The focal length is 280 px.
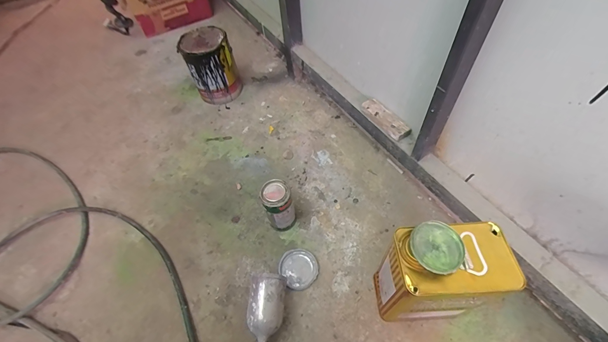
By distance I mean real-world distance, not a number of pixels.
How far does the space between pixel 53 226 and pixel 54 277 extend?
16.0cm

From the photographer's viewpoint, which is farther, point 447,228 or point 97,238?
point 97,238

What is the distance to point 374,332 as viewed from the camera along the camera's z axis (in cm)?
59.5

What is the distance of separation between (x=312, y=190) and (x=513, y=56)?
537 mm

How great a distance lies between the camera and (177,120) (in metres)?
1.05

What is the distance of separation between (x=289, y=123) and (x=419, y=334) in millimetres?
706

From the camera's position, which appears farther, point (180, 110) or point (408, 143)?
point (180, 110)

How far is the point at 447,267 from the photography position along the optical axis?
41.9cm

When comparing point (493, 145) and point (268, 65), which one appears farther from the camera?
point (268, 65)

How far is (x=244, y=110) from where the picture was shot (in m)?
1.05

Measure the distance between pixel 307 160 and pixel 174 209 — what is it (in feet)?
1.37

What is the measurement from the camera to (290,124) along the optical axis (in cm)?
98.5

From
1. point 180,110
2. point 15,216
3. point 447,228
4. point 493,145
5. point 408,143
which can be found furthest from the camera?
point 180,110

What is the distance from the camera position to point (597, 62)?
0.35 metres

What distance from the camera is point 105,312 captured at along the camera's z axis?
26.05 inches

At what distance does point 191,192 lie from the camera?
33.50 inches

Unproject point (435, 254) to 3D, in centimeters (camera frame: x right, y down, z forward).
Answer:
(19.9, 12.7, 42.8)

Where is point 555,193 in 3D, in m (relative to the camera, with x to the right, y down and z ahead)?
(0.426, 0.038, 0.478)

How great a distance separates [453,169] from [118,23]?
1.56 metres

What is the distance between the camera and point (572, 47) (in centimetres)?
37.1

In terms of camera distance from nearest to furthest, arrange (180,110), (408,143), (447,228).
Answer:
(447,228)
(408,143)
(180,110)

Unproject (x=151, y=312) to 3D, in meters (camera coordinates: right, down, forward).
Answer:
(-0.352, 0.327, 0.652)

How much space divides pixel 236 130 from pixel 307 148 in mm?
270
